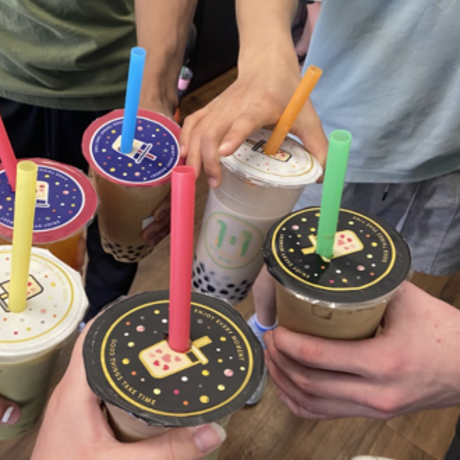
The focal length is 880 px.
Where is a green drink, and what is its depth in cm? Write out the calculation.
Position in the image: (7, 332)
Edge pixels: (2, 246), (18, 435)
Size in pixels = √((18 - 2)² + (435 - 246)²) = 190 px
True size ≈ 12.4 cm
Depth = focal length × true size / size in pixels = 880 × 12.4 / 190 = 57.4 cm
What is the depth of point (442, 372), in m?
0.59
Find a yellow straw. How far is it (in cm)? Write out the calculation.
Position in the image: (23, 234)
Edge pixels: (17, 311), (28, 161)
Size in pixels = √((28 - 17)² + (311 - 161)²) = 150 px
True size ≈ 8.9 cm
Depth = focal length × true size / size in pixels = 880 × 8.9 / 150 = 52.2 cm
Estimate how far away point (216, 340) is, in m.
0.53
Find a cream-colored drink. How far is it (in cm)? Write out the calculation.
Position in the image: (247, 213)
Edge pixels: (207, 292), (287, 138)
Size in pixels = √((287 - 207)² + (292 - 138)²) = 174 px
True size ≈ 13.4 cm
Depth = focal length × true size / size in pixels = 880 × 13.4 / 174 = 67.8 cm
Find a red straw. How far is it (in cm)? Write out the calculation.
Position in the image: (181, 257)
Edge pixels: (179, 351), (184, 166)
Size in pixels = √((184 - 179)² + (351 - 166)²) = 185 px
True size ≈ 10.2 cm
Depth = focal length × true size / size in pixels = 880 × 10.2 / 185 = 48.5 cm
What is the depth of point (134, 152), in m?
0.70
